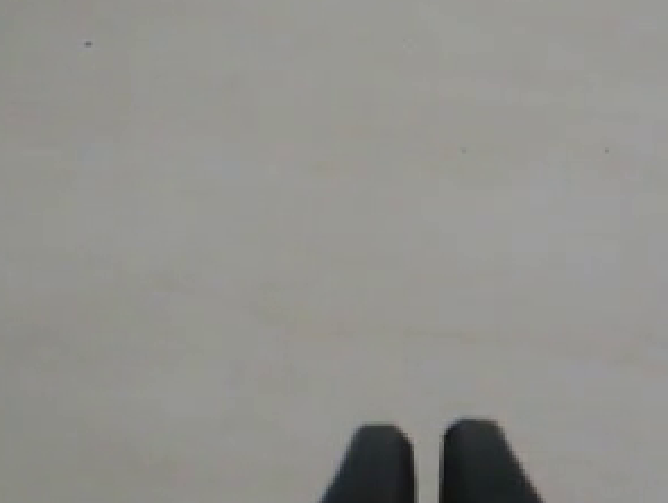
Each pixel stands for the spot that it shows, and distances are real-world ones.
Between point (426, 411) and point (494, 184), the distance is 10.4 cm.
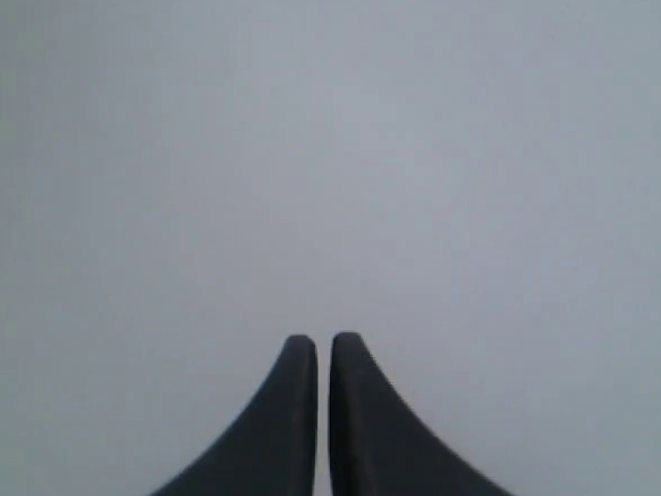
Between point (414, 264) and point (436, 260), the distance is 2.0 cm.
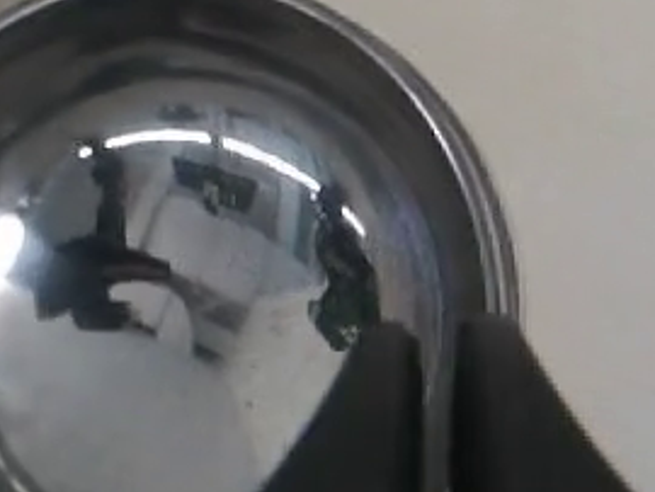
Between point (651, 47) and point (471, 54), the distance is 4.5 cm.
